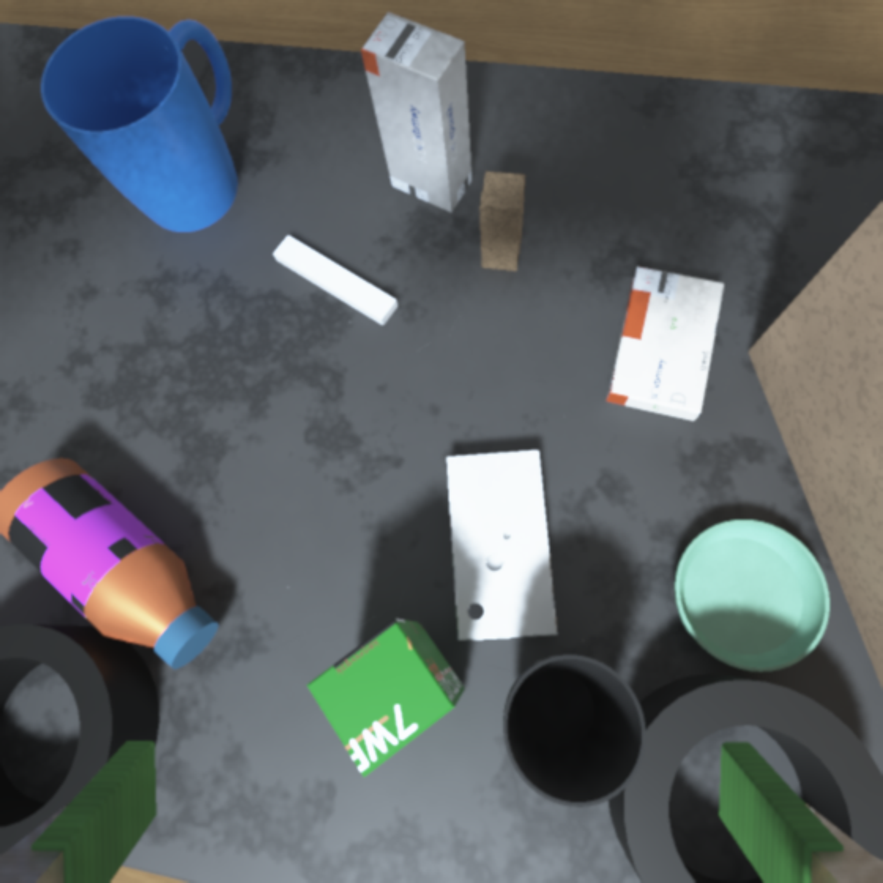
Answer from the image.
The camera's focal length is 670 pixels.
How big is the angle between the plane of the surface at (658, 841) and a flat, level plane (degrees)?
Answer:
0 deg
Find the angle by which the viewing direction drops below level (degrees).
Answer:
73 deg
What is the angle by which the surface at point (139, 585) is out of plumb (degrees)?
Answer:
57 deg
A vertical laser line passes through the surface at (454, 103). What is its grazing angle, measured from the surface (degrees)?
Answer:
0 deg
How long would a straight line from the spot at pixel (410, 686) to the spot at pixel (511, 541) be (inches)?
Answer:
4 inches
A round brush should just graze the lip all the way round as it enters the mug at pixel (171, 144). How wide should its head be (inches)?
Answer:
3 inches
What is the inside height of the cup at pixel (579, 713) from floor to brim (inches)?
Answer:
3 inches
